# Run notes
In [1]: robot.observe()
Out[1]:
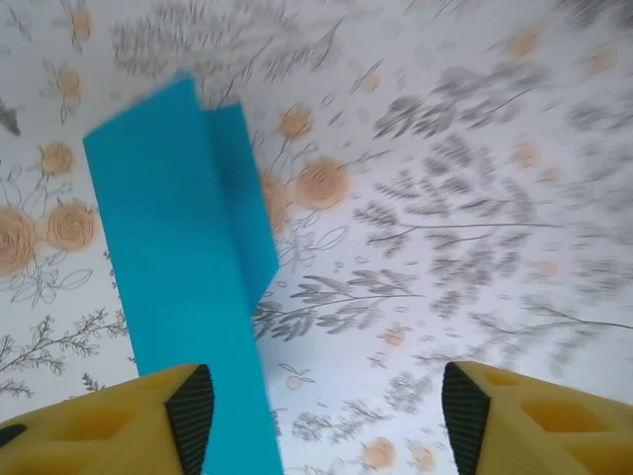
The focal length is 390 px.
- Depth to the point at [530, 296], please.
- 22.4 cm
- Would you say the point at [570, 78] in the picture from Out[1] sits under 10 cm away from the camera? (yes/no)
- no
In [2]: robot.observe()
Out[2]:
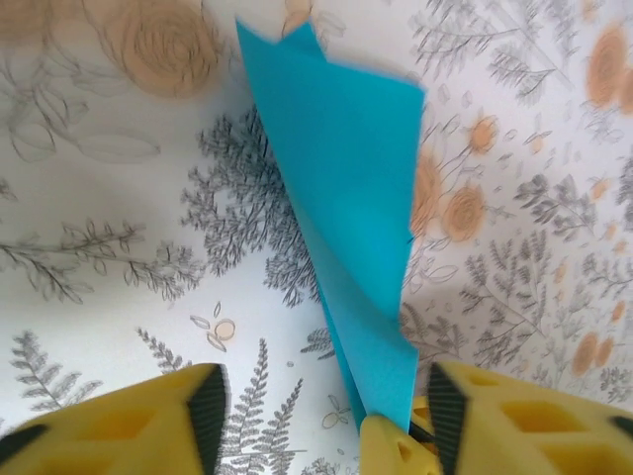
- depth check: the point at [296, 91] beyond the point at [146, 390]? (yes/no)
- yes
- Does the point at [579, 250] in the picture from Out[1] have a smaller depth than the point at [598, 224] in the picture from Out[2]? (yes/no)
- yes
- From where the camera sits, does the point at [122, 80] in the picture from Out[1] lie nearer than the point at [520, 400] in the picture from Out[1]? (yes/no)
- no
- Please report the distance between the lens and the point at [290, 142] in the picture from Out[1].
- 22.1 cm
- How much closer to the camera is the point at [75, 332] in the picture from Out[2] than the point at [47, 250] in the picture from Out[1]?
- 11.3 cm
